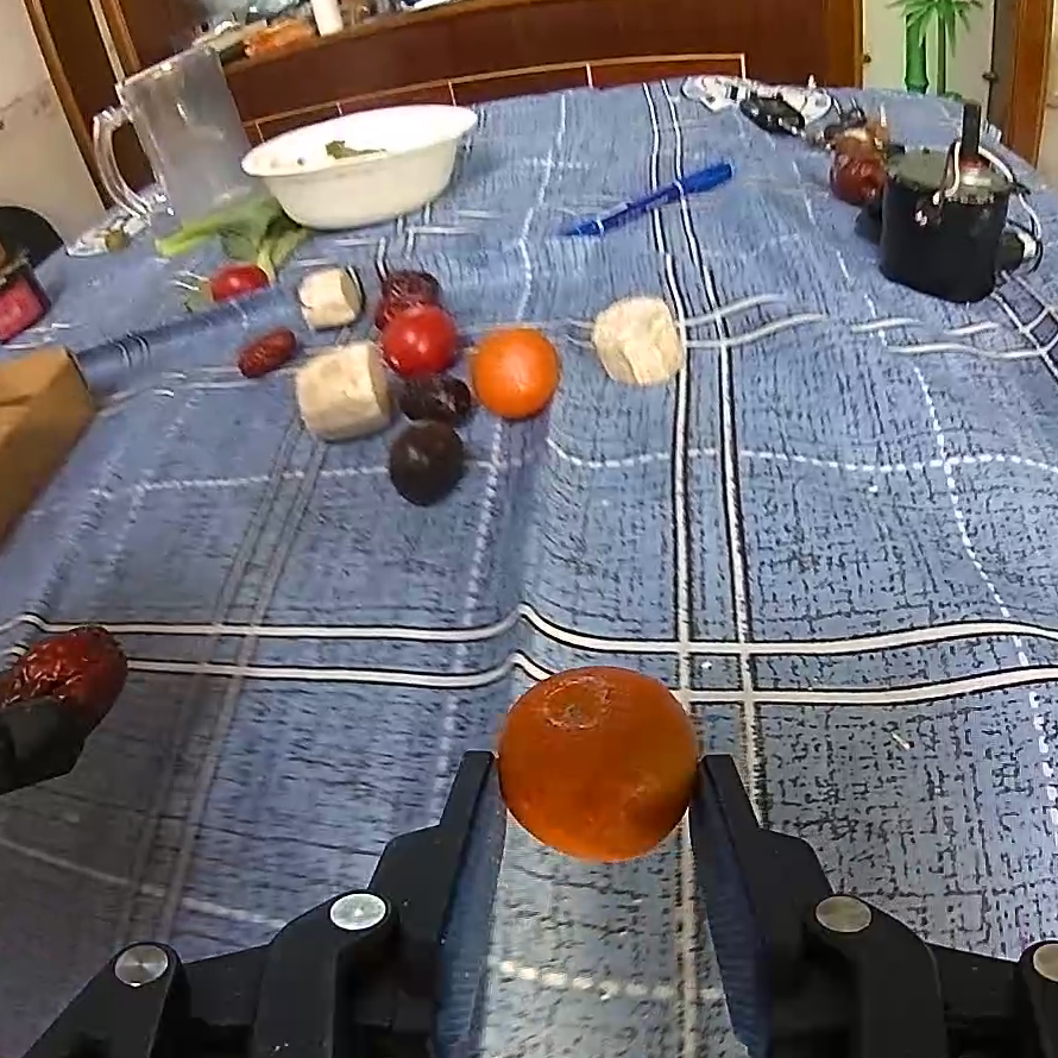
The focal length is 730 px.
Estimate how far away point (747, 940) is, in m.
0.076
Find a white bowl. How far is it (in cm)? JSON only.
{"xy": [407, 162], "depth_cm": 36.3}
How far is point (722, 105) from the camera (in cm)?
46.7
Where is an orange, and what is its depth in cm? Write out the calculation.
Position in the image: (598, 751)
Edges: (498, 763), (696, 763)
Apparent size = 696 - 498 = 198 px
Physical size ≈ 3.2 cm
Depth = focal length × physical size / apparent size = 730 × 3.2 / 198 = 11.8 cm
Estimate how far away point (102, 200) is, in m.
1.216
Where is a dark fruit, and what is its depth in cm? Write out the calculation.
Position in the image: (426, 457)
Edges: (393, 485), (459, 438)
Apparent size = √((459 - 393)² + (485 - 438)²) = 81 px
Physical size ≈ 2.6 cm
Depth = focal length × physical size / apparent size = 730 × 2.6 / 81 = 23.4 cm
